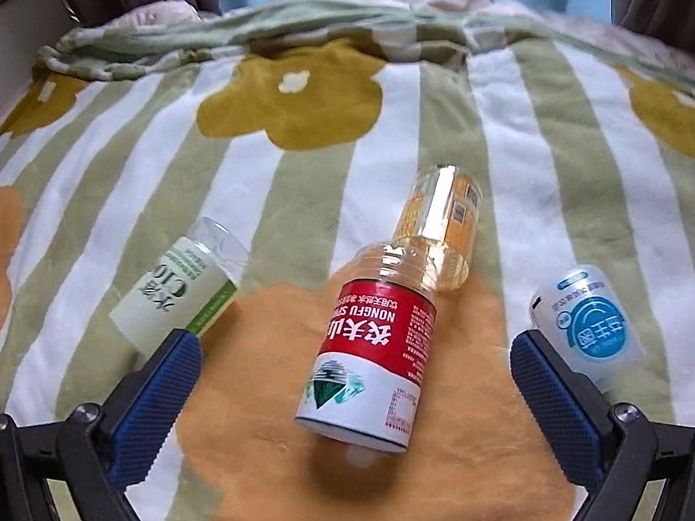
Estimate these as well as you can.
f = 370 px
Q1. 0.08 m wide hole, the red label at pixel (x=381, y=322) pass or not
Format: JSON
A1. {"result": true}

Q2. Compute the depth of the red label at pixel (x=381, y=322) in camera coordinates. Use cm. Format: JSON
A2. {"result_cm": 19.1}

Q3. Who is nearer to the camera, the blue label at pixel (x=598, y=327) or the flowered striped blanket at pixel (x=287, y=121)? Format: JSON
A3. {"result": "blue label"}

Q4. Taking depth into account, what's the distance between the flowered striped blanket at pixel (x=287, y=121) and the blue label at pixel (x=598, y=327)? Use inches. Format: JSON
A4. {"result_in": 14.0}

